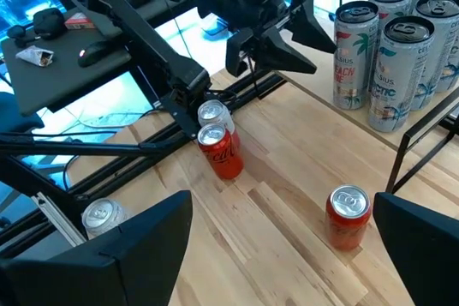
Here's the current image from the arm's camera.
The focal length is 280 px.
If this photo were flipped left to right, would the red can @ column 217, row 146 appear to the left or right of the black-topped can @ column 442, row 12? right
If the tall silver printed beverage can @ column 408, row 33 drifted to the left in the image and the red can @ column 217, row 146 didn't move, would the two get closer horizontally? yes
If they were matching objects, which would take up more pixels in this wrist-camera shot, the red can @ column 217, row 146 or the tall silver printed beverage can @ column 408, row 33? the tall silver printed beverage can
